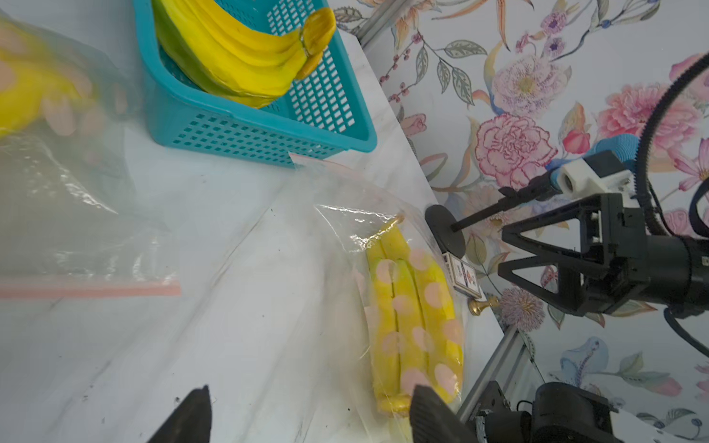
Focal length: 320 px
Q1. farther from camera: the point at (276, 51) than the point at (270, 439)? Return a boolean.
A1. true

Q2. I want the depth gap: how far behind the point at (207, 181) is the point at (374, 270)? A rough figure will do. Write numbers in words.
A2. seven centimetres

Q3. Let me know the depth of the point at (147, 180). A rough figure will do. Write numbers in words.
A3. twenty-seven centimetres

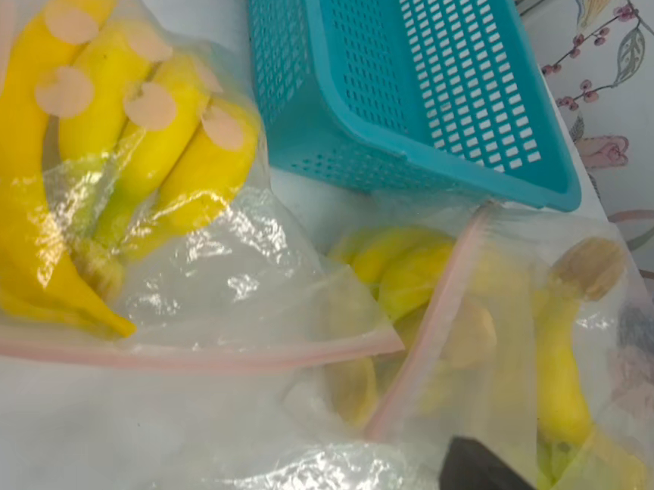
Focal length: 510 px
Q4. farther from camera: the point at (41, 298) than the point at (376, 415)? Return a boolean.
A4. false

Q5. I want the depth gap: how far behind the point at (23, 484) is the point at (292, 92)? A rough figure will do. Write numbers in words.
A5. eleven centimetres

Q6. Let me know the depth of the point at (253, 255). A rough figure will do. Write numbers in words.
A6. twenty-six centimetres

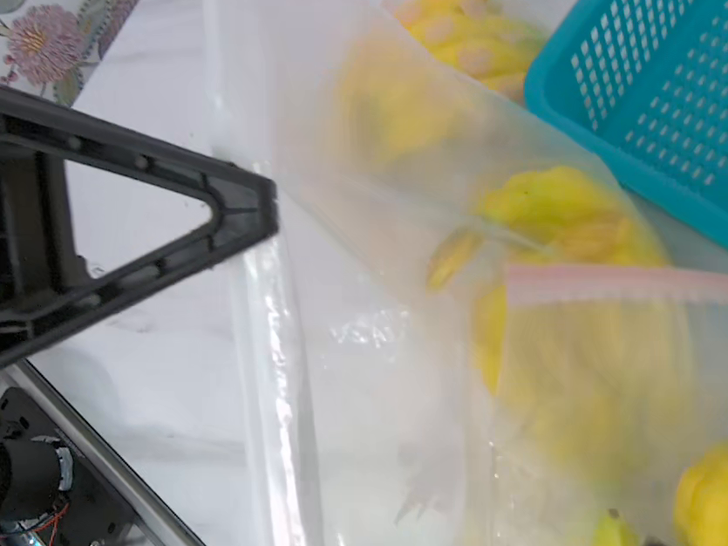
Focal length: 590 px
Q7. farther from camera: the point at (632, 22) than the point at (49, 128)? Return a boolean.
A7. true

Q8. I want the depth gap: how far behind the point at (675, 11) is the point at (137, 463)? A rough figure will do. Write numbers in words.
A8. eleven centimetres

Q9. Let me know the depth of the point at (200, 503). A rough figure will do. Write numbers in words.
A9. forty-nine centimetres

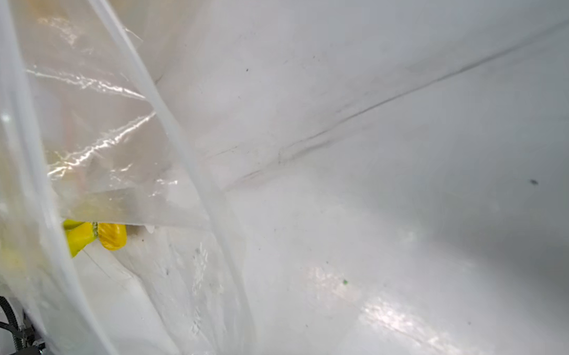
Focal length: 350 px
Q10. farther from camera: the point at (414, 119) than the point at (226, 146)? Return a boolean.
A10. false

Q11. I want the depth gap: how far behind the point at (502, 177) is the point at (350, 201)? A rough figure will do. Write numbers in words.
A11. three centimetres

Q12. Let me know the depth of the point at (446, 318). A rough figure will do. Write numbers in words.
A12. thirteen centimetres

